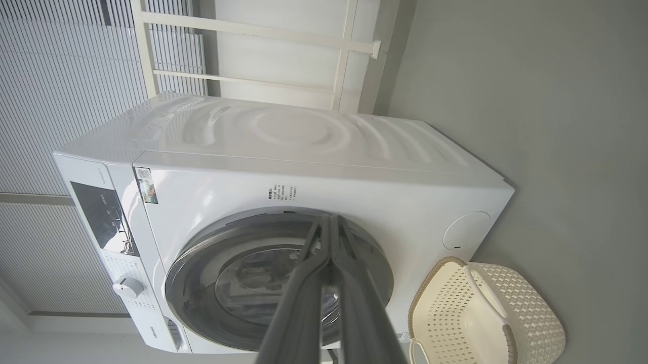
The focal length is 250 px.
1. Which is further into the scene, the point at <451, 127> or the point at <525, 80>?
point at <451, 127>
2. How far does the point at <521, 104> lie from the point of view of this shot? In millimetres, please. Number only.
472
3. Out of the point at <176, 304> and the point at <487, 84>, which is closer in?
point at <176, 304>
